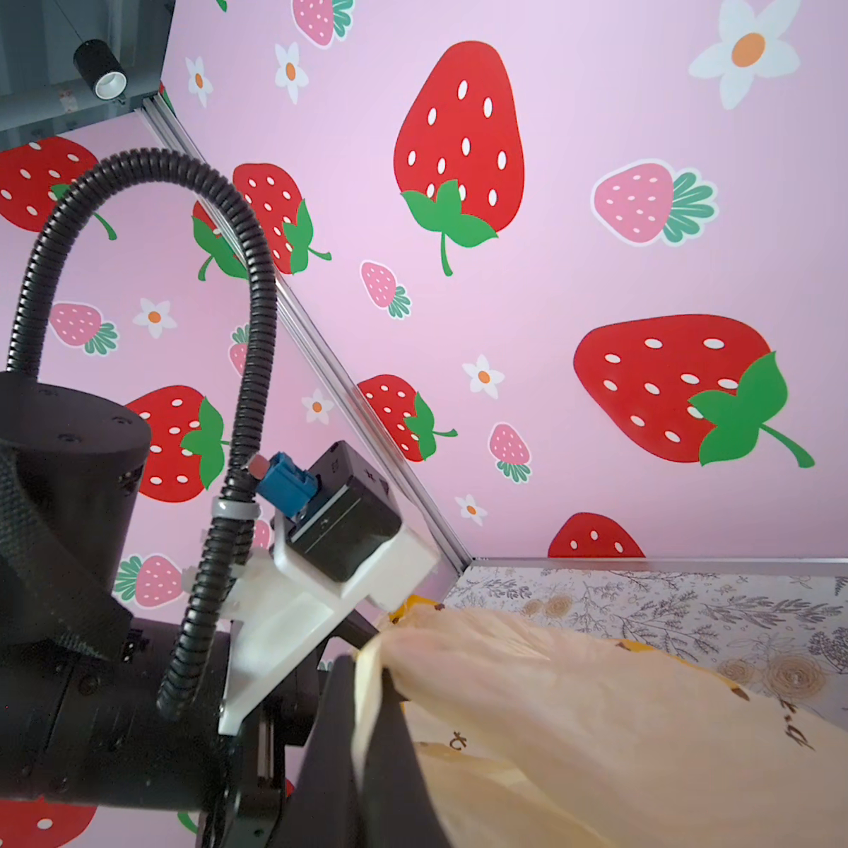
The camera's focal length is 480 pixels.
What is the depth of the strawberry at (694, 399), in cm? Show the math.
True size ≈ 15.5 cm
Edge pixels: (692, 461), (697, 314)
Size in pixels = √((697 − 692)² + (461 − 314)²) = 147 px
Distance from the camera = focal length × true size ÷ size in pixels = 480 × 15.5 ÷ 147 = 50.6 cm
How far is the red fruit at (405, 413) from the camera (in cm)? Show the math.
True size ≈ 15.5 cm
Edge pixels: (377, 377), (435, 450)
Size in pixels = √((435 − 377)² + (450 − 377)²) = 93 px
Distance from the camera = focal length × true size ÷ size in pixels = 480 × 15.5 ÷ 93 = 80.0 cm
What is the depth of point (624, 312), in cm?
48.9
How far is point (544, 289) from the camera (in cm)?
53.6
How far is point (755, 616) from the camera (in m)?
0.448
